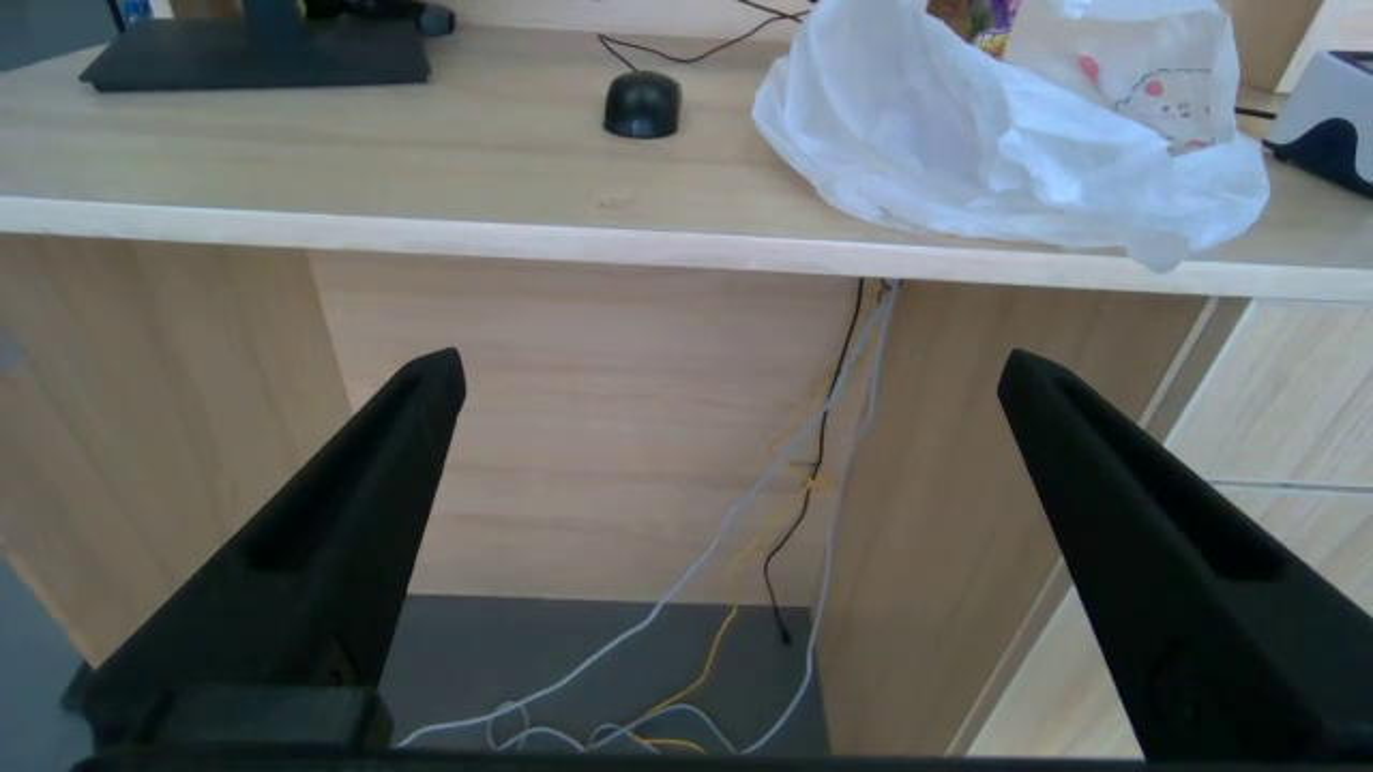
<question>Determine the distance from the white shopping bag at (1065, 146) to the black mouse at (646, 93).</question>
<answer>About 282 millimetres.</answer>
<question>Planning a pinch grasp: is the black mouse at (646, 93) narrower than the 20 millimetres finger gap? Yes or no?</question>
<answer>No.</answer>
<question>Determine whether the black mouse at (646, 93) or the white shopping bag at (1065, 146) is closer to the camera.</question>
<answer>The white shopping bag.</answer>
